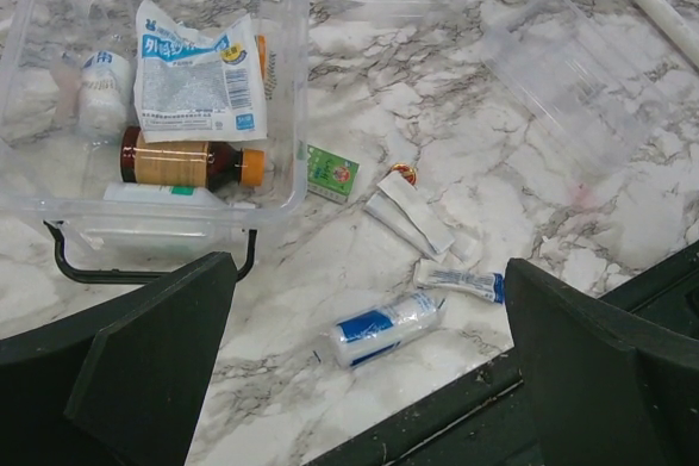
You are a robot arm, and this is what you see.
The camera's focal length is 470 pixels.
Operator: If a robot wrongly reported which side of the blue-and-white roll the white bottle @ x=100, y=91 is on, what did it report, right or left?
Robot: Right.
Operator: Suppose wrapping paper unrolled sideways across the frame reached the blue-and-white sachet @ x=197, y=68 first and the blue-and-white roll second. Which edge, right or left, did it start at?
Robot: Left.
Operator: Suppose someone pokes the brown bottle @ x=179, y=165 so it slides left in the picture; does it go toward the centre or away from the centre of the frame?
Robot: Away from the centre.
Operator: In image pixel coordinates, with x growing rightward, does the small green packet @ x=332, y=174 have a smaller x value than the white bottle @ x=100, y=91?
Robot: No.
